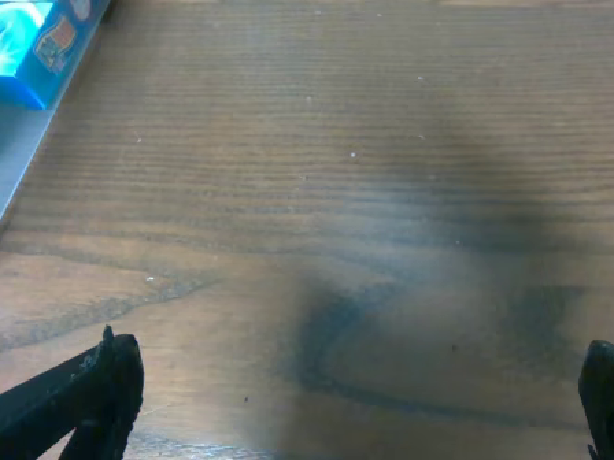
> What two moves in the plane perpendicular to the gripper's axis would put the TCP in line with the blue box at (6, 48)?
Left 17.2 centimeters and up 5.4 centimeters
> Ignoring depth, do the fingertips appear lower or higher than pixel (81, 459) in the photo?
Higher
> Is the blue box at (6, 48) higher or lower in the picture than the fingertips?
Higher
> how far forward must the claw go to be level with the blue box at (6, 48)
15.3 centimeters
